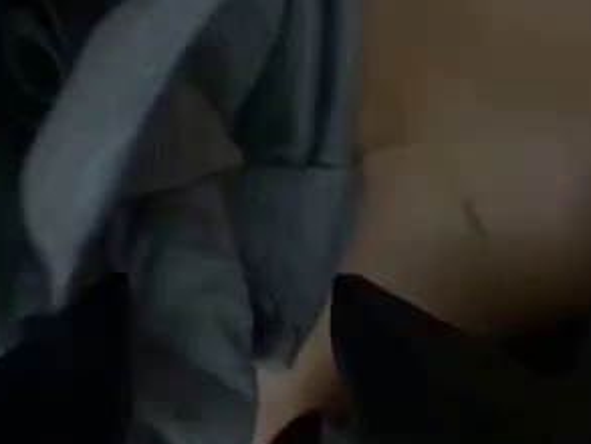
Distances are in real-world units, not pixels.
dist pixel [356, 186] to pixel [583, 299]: 0.05m
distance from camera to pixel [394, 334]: 0.09m
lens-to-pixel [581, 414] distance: 0.07m
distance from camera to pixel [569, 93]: 0.13m
